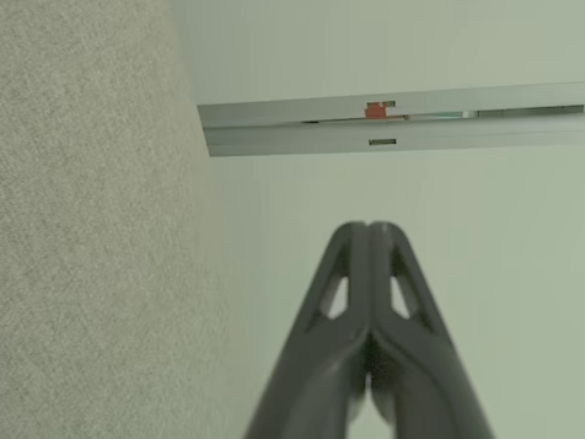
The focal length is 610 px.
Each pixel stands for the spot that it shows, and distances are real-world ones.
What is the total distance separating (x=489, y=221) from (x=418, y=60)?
25.0 centimetres

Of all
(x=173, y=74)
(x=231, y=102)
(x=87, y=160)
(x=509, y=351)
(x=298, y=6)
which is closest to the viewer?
(x=87, y=160)

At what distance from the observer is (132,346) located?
310 mm

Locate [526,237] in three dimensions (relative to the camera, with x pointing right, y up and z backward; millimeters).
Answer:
(326, -25, -803)

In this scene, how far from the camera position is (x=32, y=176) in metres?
0.24

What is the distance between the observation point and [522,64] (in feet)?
2.22

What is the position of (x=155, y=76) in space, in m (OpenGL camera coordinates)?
(-0.079, 0.084, -0.355)

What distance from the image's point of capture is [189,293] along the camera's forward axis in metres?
0.39

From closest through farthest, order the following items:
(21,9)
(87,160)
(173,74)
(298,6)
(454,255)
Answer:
(21,9)
(87,160)
(173,74)
(298,6)
(454,255)

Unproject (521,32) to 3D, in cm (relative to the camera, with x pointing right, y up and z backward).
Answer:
(26.3, 21.5, -65.8)

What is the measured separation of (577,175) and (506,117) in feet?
0.41

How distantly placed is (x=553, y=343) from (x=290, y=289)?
1.372 ft

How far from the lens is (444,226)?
81.3 cm

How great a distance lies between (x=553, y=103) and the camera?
69.7cm

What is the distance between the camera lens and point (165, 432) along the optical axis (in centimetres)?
34.3

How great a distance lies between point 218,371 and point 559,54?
52.5 cm

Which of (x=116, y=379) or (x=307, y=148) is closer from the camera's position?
(x=116, y=379)

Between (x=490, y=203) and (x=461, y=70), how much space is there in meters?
0.19

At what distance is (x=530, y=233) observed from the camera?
798 mm

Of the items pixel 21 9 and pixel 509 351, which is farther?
pixel 509 351

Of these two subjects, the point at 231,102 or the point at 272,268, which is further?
the point at 272,268

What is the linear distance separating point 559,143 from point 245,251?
1.494 feet

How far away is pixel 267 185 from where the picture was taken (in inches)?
32.17
